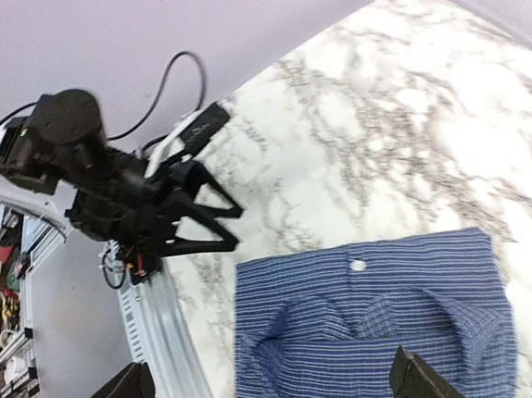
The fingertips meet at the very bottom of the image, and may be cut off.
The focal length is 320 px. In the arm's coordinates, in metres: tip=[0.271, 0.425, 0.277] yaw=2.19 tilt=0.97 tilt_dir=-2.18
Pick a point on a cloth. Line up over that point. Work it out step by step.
Cloth: at (325, 317)
Going straight down, the gripper lands at: (369, 360)
Gap right in the picture ≈ -0.045 m
Gap up in the picture ≈ 0.051 m
Picture right, in the arm's axes = (cos(yaw), sin(yaw)) = (cos(2.19), sin(2.19)) = (-0.580, 0.814)
Picture up, in the arm's axes = (-sin(yaw), cos(yaw)) = (-0.814, -0.580)
Move = gap right × picture right + gap up × picture up = -0.045 × (-0.580, 0.814) + 0.051 × (-0.814, -0.580) = (-0.015, -0.066) m
New position = tip + move = (0.271, 0.425) + (-0.015, -0.066) = (0.256, 0.359) m
Length of the move = √((-0.015)² + (-0.066)²) = 0.068 m
Lined up to begin with (within 0.02 m)? 0.068 ≥ 0.02, so no
